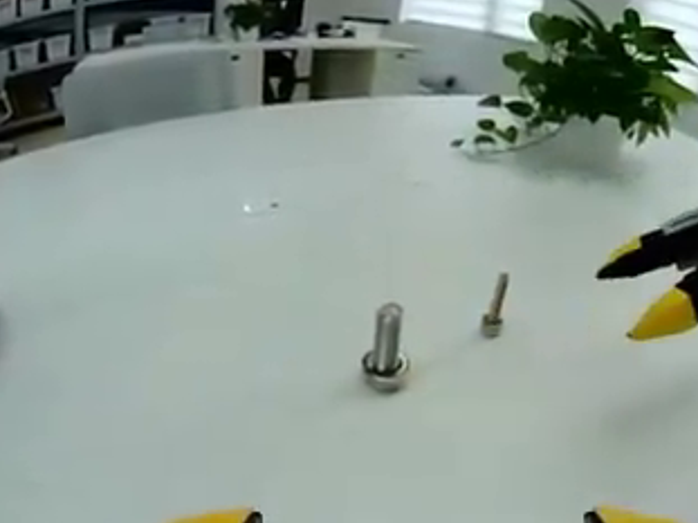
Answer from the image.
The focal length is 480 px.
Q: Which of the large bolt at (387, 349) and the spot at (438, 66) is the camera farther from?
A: The spot at (438, 66)
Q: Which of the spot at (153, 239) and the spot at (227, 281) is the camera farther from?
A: The spot at (153, 239)
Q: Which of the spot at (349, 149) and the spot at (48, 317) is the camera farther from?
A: The spot at (349, 149)
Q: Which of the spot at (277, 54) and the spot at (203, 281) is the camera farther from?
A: The spot at (277, 54)
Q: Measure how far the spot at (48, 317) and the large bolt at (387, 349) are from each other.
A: 13.4 inches
